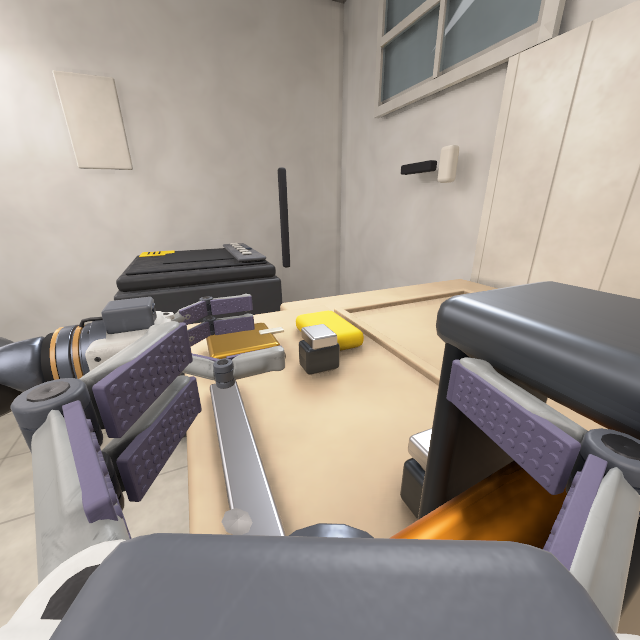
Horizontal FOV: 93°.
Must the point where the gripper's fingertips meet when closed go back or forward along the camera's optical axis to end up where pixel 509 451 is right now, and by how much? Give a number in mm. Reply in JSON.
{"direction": "back", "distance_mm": 34}

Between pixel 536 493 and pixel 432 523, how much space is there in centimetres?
4.9

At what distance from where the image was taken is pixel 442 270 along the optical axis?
1.695 meters

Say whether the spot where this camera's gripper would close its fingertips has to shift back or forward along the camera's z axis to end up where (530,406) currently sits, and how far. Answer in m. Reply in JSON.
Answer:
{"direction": "back", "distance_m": 0.040}

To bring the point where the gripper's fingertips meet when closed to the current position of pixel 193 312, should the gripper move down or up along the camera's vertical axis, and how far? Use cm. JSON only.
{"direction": "up", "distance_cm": 3.0}

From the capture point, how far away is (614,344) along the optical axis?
89mm

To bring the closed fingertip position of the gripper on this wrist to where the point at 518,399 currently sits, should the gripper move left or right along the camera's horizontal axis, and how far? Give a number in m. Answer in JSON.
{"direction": "right", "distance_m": 0.059}

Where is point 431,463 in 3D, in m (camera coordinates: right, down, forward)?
(0.060, 0.078, 0.163)

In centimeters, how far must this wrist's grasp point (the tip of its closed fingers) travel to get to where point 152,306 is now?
20.5

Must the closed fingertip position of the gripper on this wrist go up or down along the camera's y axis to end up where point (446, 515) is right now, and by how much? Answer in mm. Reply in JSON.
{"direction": "down", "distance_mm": 64}

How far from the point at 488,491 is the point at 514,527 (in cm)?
1.6

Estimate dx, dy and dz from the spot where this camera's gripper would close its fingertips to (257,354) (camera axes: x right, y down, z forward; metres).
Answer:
(-0.056, 0.007, 0.119)

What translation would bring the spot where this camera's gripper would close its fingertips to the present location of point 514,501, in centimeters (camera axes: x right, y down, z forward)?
(8.1, 5.7, 0.0)

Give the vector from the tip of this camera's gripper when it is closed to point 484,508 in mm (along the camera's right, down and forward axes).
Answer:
(67, 60, -1)

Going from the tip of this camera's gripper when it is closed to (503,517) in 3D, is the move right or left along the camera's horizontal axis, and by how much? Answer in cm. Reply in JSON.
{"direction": "right", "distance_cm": 7.3}

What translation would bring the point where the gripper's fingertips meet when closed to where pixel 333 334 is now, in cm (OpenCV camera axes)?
(2.3, 0.7, 47.0)

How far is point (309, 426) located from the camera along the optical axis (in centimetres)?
47.7

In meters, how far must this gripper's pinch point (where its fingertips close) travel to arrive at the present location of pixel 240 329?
0.263

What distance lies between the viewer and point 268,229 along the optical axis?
2.467m

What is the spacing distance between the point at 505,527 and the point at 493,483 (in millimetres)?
20
